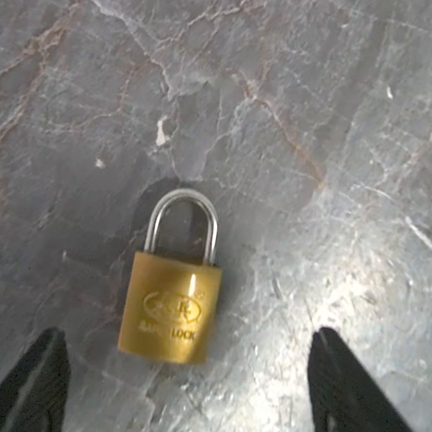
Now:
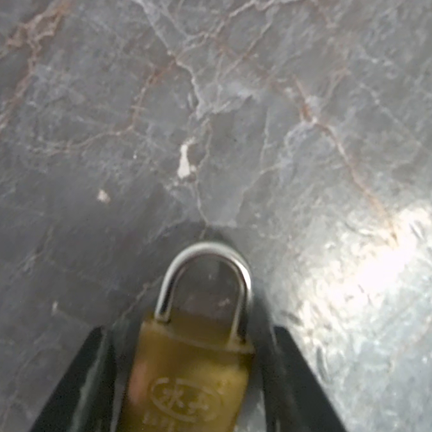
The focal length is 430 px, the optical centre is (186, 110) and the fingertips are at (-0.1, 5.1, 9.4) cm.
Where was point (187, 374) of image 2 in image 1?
[172, 288]
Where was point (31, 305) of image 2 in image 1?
[45, 255]
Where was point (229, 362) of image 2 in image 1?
[204, 278]
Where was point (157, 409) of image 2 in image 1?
[150, 317]
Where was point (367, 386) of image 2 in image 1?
[312, 300]
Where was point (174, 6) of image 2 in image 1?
[147, 20]
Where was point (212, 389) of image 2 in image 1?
[192, 298]
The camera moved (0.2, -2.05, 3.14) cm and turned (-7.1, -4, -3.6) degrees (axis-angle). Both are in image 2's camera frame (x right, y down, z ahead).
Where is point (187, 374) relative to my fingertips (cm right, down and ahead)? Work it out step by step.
In image 1: (172, 288)
Lens distortion: small
With the camera's turn undone = (172, 288) rotated by (7.1, 4, 3.6) degrees = (193, 228)
Shift in y = 228 − 374 = -146 px
Pixels from centre = 228 − 110 = 118 px
Depth = (focal length × move down − pixels from centre × move ahead) / shift = (430 × (-2.05) − 118 × 3.14) / (-146) = (-881.5 − 370.52) / (-146) = -1252.02 / (-146) = 8.6 cm
Right of the camera ≈ 0.0 cm
Down from the camera ≈ 4.9 cm
From the fingertips = (right, down, depth) − fingertips = (0.0, 4.9, 8.6) − (-0.1, 5.1, 9.4) = (0.1, -0.2, -0.8) cm
Between the fingers? yes
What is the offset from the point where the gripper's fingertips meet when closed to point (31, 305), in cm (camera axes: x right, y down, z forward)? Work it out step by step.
In image 1: (45, 255)
Lens distortion: small
With the camera's turn undone = (45, 255) rotated by (7.1, 4, 3.6) degrees = (75, 188)
Shift in y = 188 − 305 = -117 px
Pixels from centre = 188 − 110 = 78 px
Depth = (focal length × move down − pixels from centre × move ahead) / shift = (430 × (-2.05) − 78 × 3.14) / (-117) = (-881.5 − 244.92) / (-117) = -1126.42 / (-117) = 9.6 cm
Right of the camera ≈ -3.5 cm
Down from the camera ≈ 4.1 cm
From the fingertips = (right, down, depth) − fingertips = (-3.5, 4.1, 9.6) − (-0.1, 5.1, 9.4) = (-3.4, -1.0, 0.2) cm
Between the fingers? maybe
